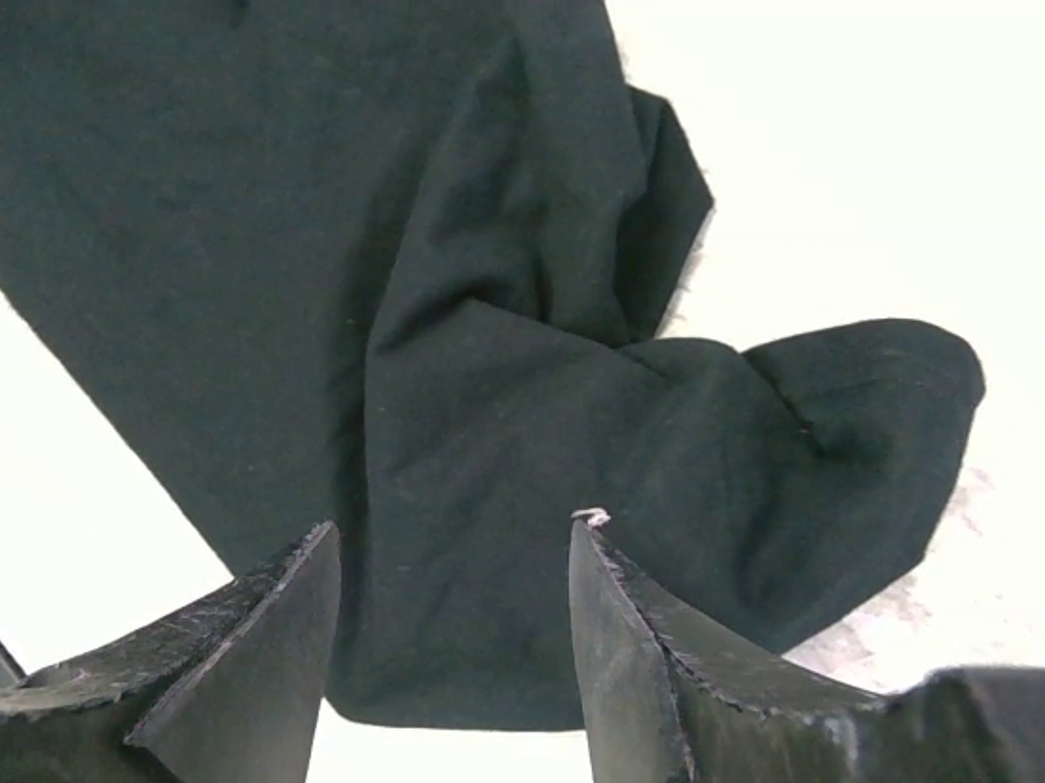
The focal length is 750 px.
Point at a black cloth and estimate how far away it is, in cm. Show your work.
Location: (351, 251)
Opposite edges: (155, 472), (625, 85)
Size in the image = sqrt((625 - 155)**2 + (472 - 85)**2) = 609 px
Physical size ~ 23.6 cm
Distance = focal length * physical size / size in the image = 750 * 23.6 / 609 = 29.1 cm
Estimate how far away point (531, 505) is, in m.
0.224
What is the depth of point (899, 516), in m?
0.195
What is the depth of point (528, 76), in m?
0.242
